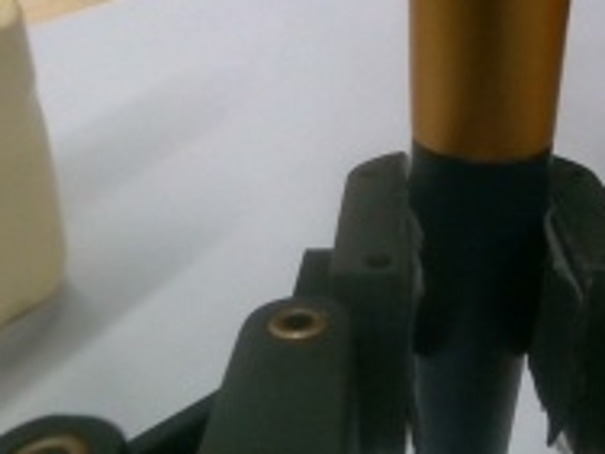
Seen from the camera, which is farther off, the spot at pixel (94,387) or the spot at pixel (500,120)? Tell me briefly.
The spot at pixel (94,387).
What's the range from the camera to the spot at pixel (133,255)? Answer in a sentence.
It's about 0.283 m away.
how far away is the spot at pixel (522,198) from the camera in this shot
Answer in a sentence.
It's roughly 0.074 m from the lens.
